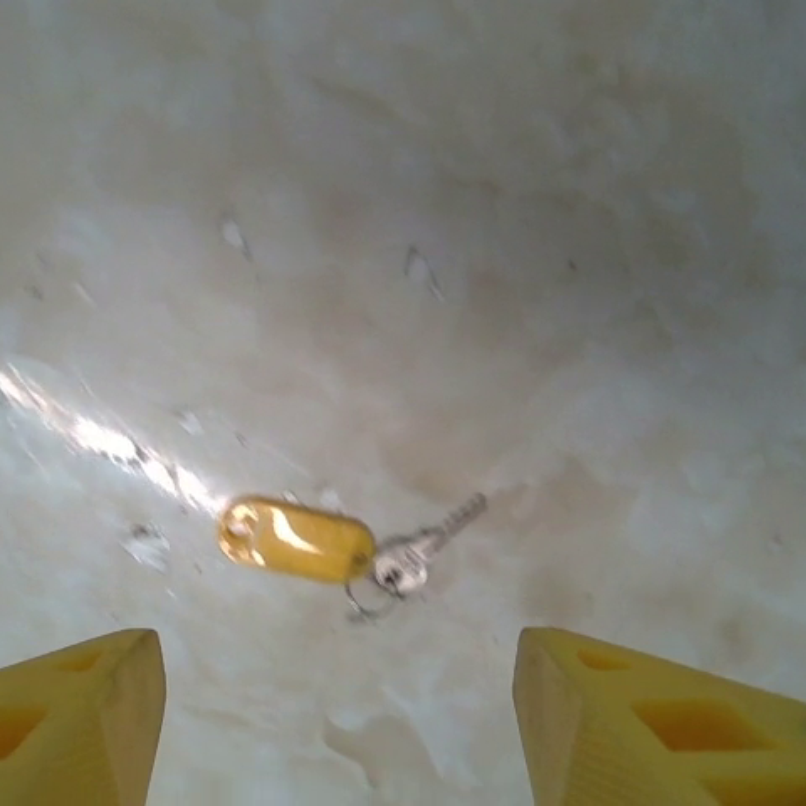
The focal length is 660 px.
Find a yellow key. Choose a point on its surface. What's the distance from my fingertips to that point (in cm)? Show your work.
Where the fingertips would meet: at (340, 659), depth: about 9.3 cm
Yellow key: at (266, 533), depth: about 20.3 cm
Forward = object depth - fingertip depth = 20.3 - 9.3 = 11.0 cm
Right of the fingertips: about -2.2 cm
Down from the fingertips: about 0.2 cm
Distance = sqrt(forward^2 + right^2 + down^2) = sqrt(11.0^2 + (-2.2)^2 + 0.2^2) = 11.2 cm
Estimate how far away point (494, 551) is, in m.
0.211
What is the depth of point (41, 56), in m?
0.162
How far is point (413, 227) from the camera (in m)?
0.180
